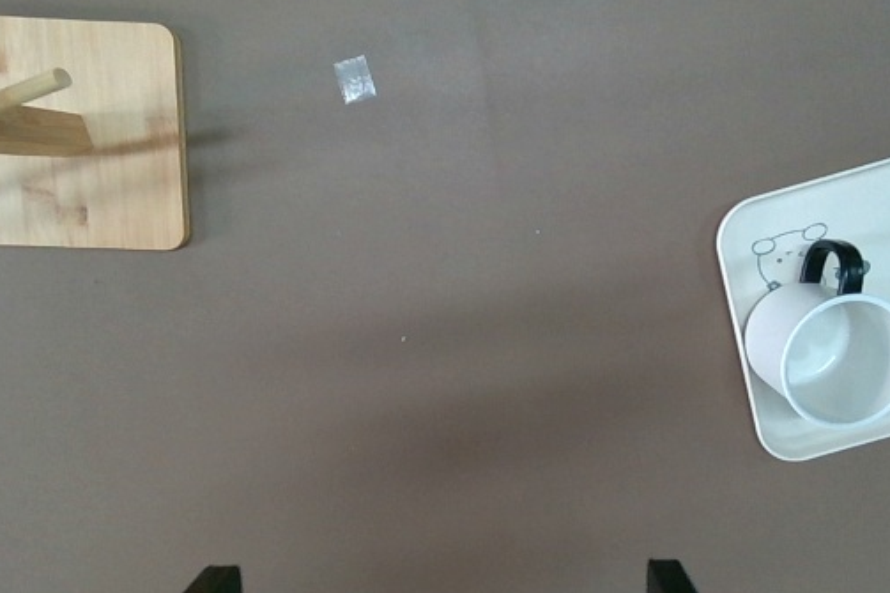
What's the vertical direction in the image for the gripper to retreat from the black handle?
(A) down
(B) up
A
Within the camera frame, is the black handle situated up or down from the small pale scrap?
(A) up
(B) down
B
If the gripper moves to the left, does it get farther from the small pale scrap?
(A) Yes
(B) No
B
Can you confirm whether the gripper is to the right of the black handle?
(A) Yes
(B) No
B
